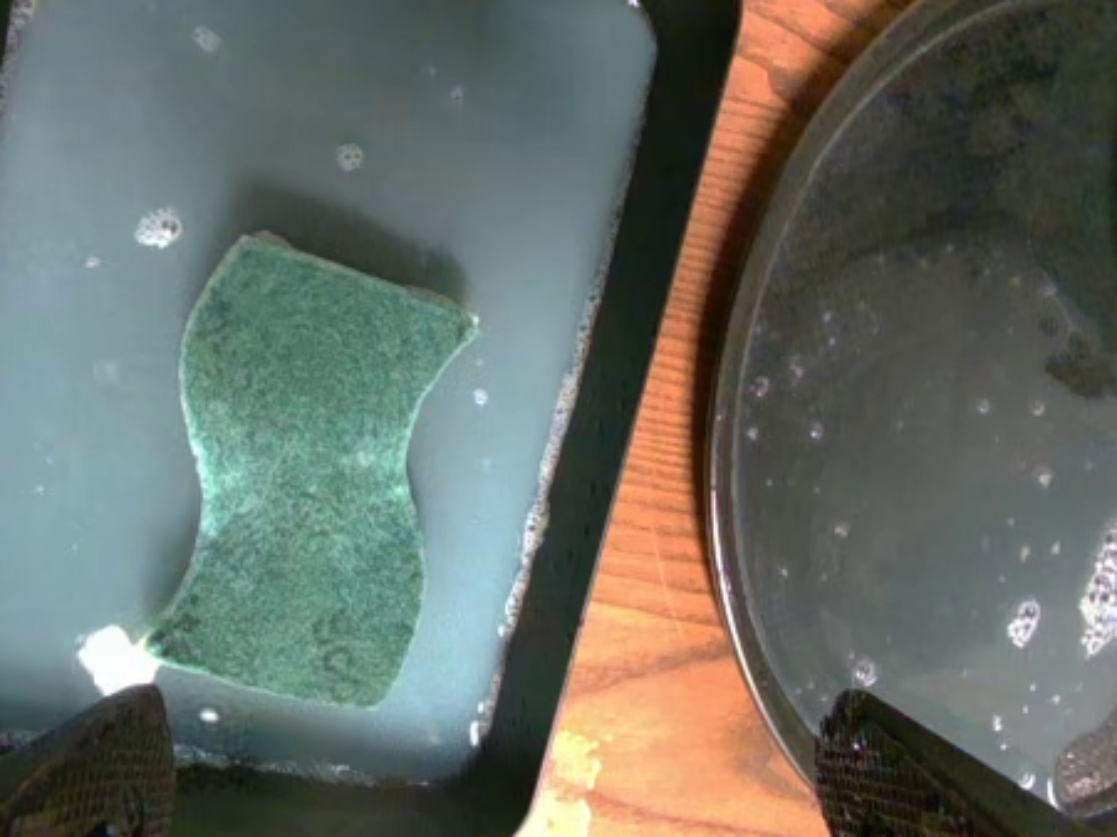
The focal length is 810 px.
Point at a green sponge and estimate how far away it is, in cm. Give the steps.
Pixel: (305, 471)
Opposite edges: (256, 692), (344, 265)
Size in the image = √((344 − 256)² + (692 − 265)²) = 436 px
Actual size ≈ 11.6 cm
Distance from the camera = focal length × actual size / size in the image = 810 × 11.6 / 436 = 21.6 cm
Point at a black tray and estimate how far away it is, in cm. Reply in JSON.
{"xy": [939, 496], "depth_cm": 29.3}
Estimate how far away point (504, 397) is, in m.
0.247
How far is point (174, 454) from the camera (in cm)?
22.4
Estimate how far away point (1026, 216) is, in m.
0.287
